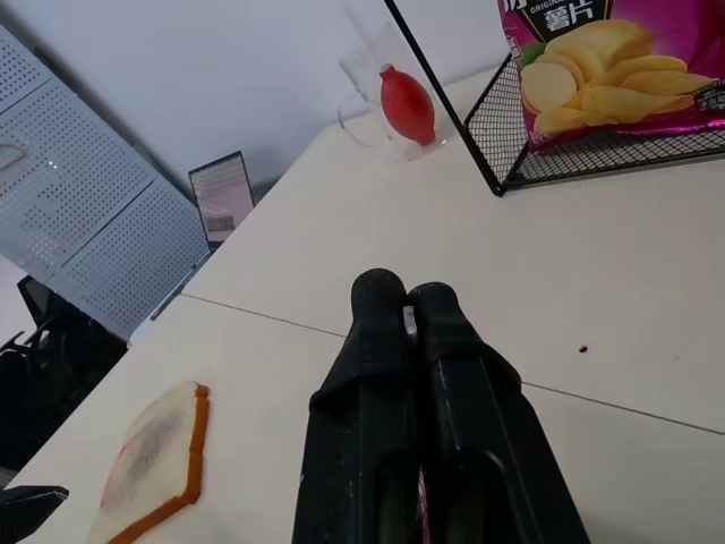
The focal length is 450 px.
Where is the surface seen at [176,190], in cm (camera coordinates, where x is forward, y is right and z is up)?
(151.6, -61.3, 27.6)

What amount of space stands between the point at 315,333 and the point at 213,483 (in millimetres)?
133

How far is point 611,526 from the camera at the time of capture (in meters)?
0.164

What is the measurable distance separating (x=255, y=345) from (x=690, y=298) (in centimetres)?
33.5

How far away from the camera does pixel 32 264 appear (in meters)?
1.286

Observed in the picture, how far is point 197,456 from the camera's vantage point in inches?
13.56

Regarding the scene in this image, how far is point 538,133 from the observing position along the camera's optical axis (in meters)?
0.323

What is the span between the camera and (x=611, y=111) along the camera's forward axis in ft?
0.908

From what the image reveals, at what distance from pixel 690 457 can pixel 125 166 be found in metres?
1.571

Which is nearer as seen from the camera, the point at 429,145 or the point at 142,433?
the point at 142,433

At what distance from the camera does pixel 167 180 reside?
1.519m

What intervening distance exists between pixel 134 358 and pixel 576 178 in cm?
57.1

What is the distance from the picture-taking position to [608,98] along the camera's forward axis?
0.884 feet

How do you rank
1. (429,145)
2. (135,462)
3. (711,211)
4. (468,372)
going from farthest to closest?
(429,145)
(135,462)
(711,211)
(468,372)

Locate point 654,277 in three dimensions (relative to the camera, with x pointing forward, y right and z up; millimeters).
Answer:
(225, 152, -3)

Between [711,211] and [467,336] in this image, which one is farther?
[711,211]

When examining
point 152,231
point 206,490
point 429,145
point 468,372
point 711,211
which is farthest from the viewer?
point 152,231

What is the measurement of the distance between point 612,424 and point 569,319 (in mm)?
64

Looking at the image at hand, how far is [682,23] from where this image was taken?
23.0 centimetres

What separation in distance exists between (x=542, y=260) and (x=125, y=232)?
1.438m

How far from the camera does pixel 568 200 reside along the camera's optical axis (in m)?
0.303

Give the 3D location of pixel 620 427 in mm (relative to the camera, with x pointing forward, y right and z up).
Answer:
(185, 111, -66)

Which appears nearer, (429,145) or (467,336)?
(467,336)
